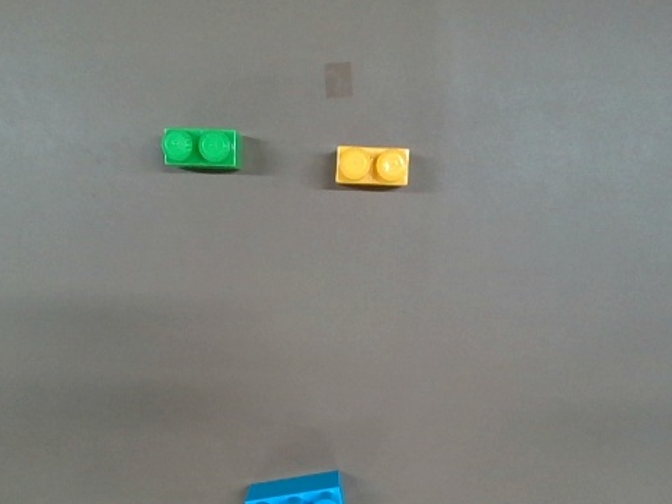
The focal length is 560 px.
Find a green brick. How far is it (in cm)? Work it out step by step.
Location: (191, 148)
Edge pixels: (162, 149), (240, 149)
Span in the image = 240 - 162 = 78 px
Actual span ≈ 6.7 cm
Depth = focal length * actual span / span in the image = 560 * 6.7 / 78 = 48.1 cm
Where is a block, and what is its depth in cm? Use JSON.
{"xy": [296, 501], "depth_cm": 54.3}
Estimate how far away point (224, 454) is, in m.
0.577
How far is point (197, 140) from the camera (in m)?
0.484
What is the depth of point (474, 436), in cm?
56.4
